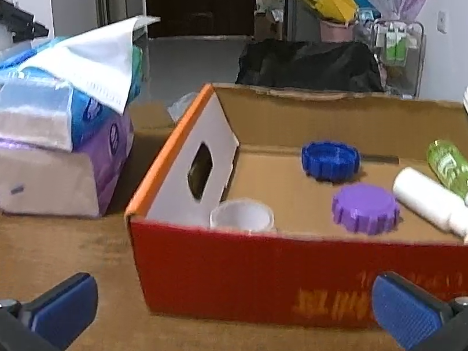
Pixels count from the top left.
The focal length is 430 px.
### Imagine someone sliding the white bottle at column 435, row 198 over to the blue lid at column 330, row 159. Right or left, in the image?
left

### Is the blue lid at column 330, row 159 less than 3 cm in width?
no

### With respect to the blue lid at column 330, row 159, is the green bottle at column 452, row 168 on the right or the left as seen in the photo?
right

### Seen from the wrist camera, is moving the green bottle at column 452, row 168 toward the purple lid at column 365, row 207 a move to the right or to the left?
left

